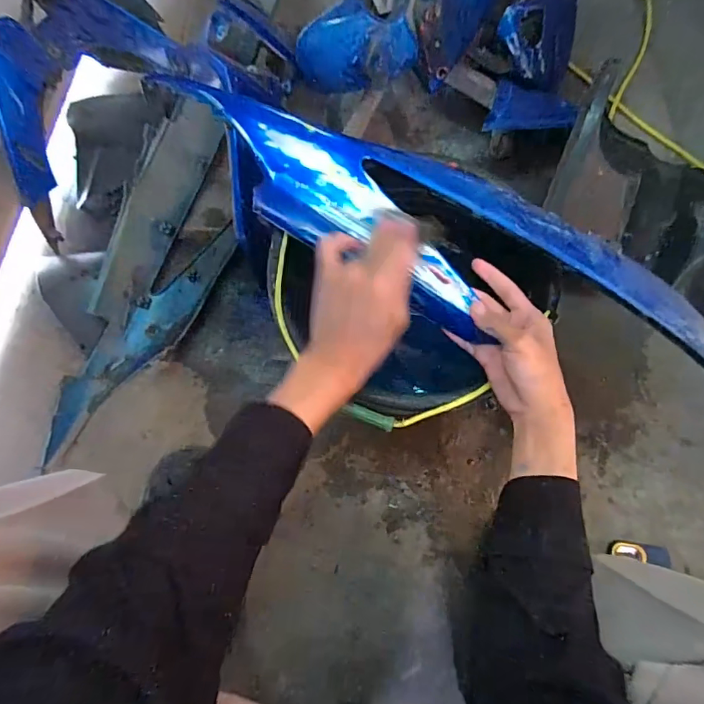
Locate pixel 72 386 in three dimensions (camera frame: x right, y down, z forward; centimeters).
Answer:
(-42.0, 5.3, 71.2)

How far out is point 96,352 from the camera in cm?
73.7

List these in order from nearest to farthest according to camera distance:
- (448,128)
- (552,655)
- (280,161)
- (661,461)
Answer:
1. (552,655)
2. (280,161)
3. (661,461)
4. (448,128)

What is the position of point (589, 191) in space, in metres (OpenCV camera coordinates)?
(0.378, -0.254, 0.712)

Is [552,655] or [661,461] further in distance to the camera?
[661,461]

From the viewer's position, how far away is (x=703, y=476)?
0.670 m

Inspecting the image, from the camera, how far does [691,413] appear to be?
0.682m

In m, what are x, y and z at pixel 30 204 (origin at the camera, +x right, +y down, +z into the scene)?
(-0.512, -0.235, 0.761)

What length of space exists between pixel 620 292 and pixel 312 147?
353mm

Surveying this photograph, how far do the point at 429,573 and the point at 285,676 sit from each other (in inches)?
9.00

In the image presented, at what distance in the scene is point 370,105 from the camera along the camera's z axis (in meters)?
0.749

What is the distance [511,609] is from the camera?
362 mm

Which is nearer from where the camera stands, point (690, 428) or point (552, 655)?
point (552, 655)

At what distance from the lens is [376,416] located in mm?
457

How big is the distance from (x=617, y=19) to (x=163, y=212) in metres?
1.079

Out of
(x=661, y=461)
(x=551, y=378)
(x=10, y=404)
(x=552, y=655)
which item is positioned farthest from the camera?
(x=10, y=404)

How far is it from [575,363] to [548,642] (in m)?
0.491

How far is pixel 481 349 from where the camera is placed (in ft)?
1.525

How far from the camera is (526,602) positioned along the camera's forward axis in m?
0.357

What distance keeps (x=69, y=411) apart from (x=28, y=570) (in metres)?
0.347

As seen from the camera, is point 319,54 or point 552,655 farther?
point 319,54

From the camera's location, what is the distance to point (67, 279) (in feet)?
2.496

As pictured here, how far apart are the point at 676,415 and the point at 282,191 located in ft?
2.203
